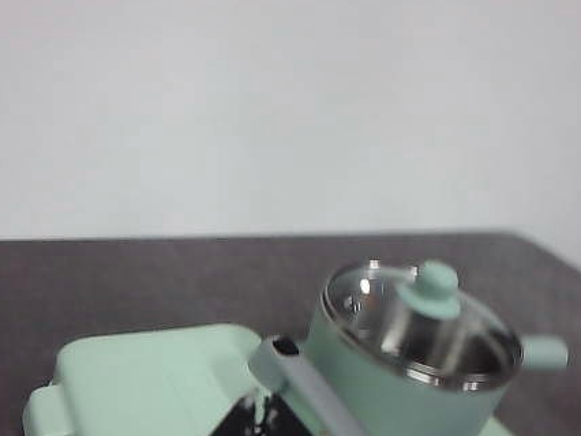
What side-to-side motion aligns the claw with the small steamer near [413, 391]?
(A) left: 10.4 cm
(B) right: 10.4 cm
(B)
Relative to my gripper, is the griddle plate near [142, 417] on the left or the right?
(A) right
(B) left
(B)
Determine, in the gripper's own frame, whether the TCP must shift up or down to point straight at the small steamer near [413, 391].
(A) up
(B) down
(B)
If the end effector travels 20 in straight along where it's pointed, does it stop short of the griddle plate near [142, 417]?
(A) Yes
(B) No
(B)
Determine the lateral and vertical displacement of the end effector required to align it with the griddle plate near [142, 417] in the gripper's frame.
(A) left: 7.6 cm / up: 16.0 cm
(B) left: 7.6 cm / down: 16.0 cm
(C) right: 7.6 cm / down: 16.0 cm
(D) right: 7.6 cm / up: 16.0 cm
(B)
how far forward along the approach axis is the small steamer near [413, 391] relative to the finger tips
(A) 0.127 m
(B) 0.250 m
(B)
